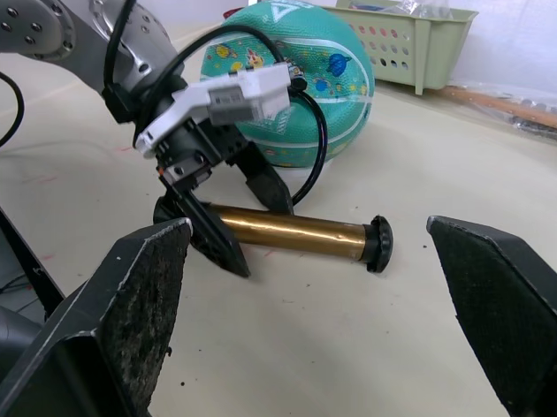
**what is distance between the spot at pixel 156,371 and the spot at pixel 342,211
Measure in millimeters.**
about 268mm

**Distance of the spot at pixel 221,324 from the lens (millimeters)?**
about 226mm

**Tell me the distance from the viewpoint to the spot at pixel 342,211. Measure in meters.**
about 0.327m

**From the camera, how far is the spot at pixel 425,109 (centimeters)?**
about 56.5cm

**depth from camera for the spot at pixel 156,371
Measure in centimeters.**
about 7.5cm

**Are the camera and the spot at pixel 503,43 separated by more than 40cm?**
yes

